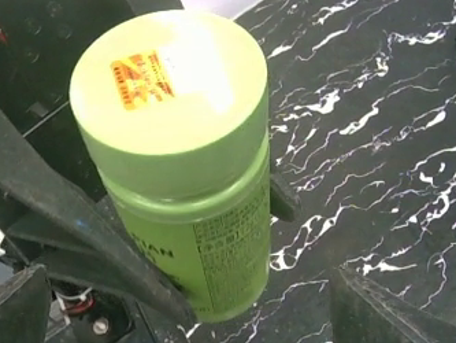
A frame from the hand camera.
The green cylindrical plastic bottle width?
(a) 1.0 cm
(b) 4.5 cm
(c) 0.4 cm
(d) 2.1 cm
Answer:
b
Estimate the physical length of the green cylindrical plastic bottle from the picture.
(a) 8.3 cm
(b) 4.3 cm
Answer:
a
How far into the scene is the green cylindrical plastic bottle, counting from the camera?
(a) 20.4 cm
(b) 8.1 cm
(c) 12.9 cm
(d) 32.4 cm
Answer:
c
